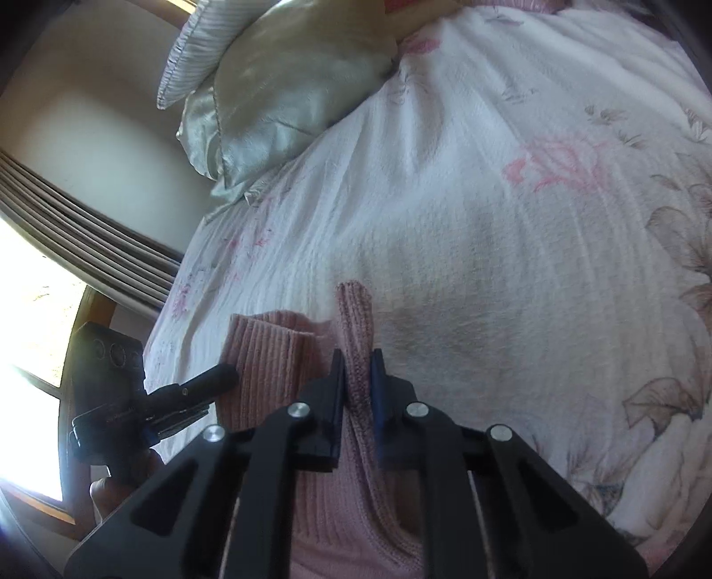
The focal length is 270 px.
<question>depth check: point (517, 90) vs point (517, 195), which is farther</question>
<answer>point (517, 90)</answer>
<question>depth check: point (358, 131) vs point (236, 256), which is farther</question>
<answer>point (236, 256)</answer>
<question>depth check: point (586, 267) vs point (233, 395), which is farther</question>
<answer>point (233, 395)</answer>
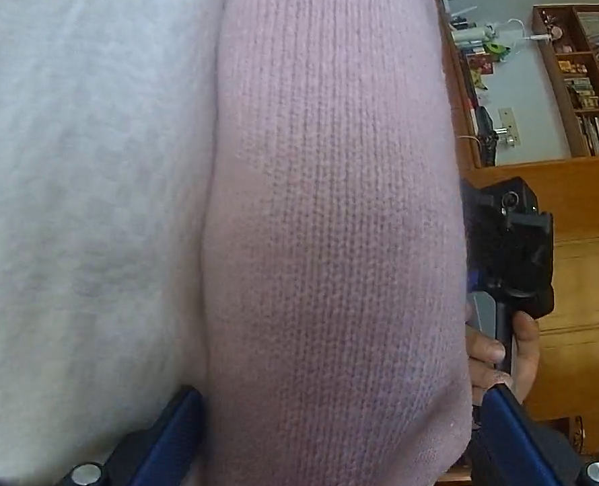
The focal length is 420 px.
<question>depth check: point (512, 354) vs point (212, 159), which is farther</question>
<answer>point (512, 354)</answer>
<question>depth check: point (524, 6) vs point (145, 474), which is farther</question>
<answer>point (524, 6)</answer>
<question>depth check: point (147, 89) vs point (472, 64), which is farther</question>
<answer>point (472, 64)</answer>
